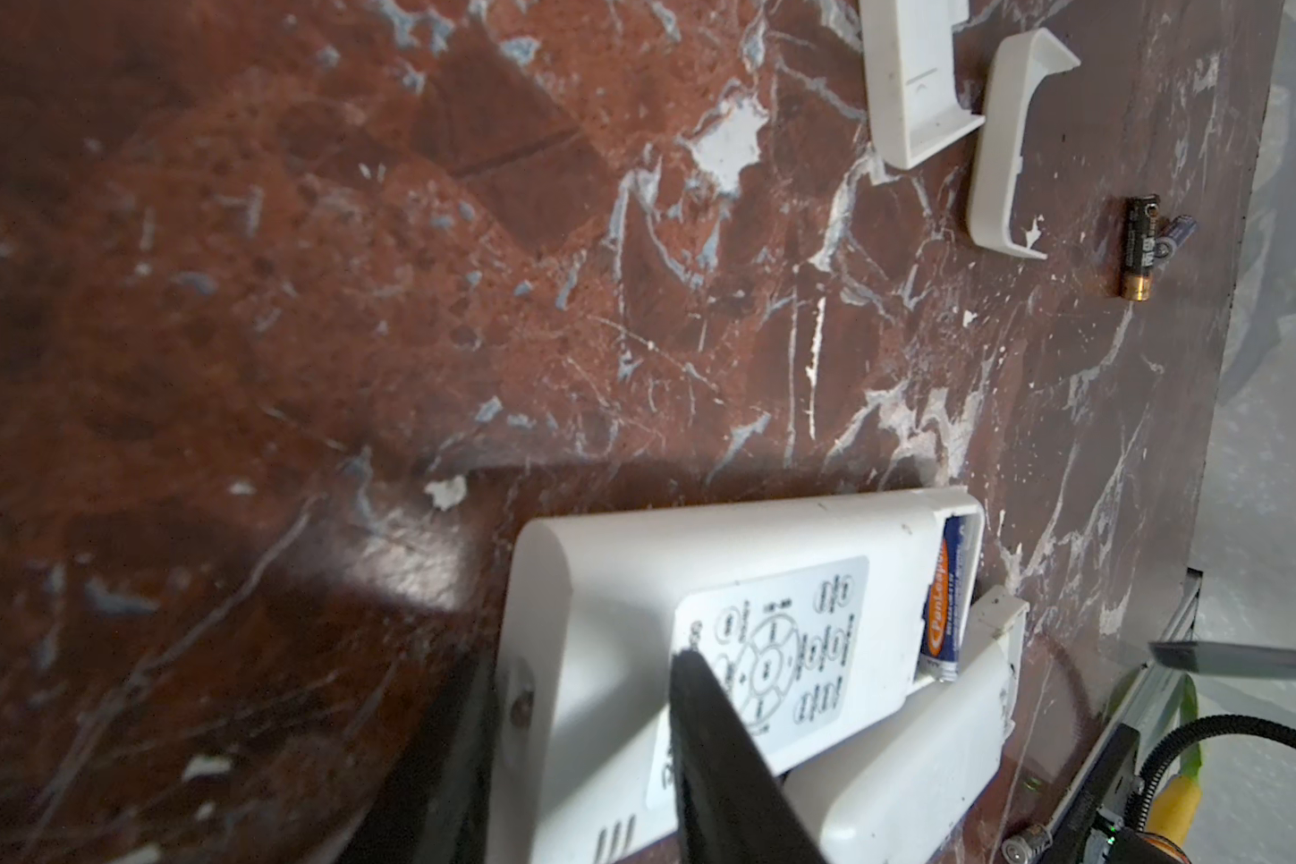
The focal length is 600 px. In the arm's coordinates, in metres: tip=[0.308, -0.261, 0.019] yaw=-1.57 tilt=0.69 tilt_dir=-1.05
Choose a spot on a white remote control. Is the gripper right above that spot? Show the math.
White remote control: at (701, 617)
Where the gripper would land: (576, 692)
Gap right in the picture ~ 0.022 m
Gap up in the picture ~ 0.007 m
Picture right, in the arm's axes = (cos(yaw), sin(yaw)) = (cos(-1.57), sin(-1.57)) = (0.001, -1.000)
Picture up, in the arm's axes = (-sin(yaw), cos(yaw)) = (1.000, 0.001)
Move = gap right * picture right + gap up * picture up = 0.022 * (0.001, -1.000) + 0.007 * (1.000, 0.001) = (0.007, -0.022) m
Goal = tip + move = (0.308, -0.261) + (0.007, -0.022) = (0.315, -0.283) m
Length of the move = sqrt(0.007**2 + (-0.022)**2) = 0.023 m
Lined up (within 0.02 m)? 0.023 >= 0.02, so no
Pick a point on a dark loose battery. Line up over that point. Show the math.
Dark loose battery: at (1139, 246)
Where the gripper would land: (576, 692)
Gap right in the picture ~ 0.305 m
Gap up in the picture ~ 0.066 m
Picture right, in the arm's axes = (cos(yaw), sin(yaw)) = (cos(-1.57), sin(-1.57)) = (0.001, -1.000)
Picture up, in the arm's axes = (-sin(yaw), cos(yaw)) = (1.000, 0.001)
Move = gap right * picture right + gap up * picture up = 0.305 * (0.001, -1.000) + 0.066 * (1.000, 0.001) = (0.066, -0.305) m
Goal = tip + move = (0.308, -0.261) + (0.066, -0.305) = (0.374, -0.566) m
Length of the move = sqrt(0.066**2 + (-0.305)**2) = 0.312 m
Lined up to begin with (within 0.02 m)? 0.312 >= 0.02, so no
